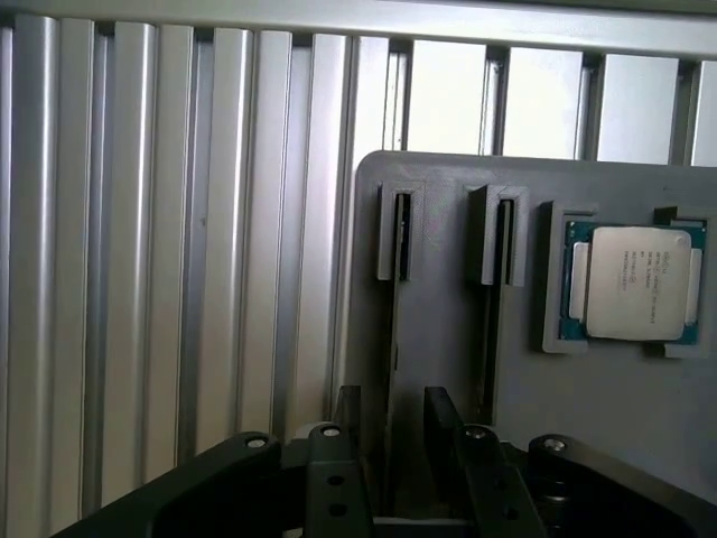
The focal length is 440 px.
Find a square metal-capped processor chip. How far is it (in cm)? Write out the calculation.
Pixel: (633, 280)
Edge pixels: (635, 339), (643, 226)
Apparent size = √((643 - 635)² + (339 - 226)²) = 113 px
Physical size ≈ 4.2 cm
Distance from the camera = focal length × physical size / apparent size = 440 × 4.2 / 113 = 16.4 cm
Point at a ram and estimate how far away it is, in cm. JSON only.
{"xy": [391, 336], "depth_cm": 17.0}
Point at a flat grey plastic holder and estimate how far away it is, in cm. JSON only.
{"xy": [448, 336], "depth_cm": 17.7}
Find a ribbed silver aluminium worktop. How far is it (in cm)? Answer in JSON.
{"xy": [134, 280], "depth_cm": 18.3}
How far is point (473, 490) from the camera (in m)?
0.08
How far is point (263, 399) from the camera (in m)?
0.19
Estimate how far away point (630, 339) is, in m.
0.16
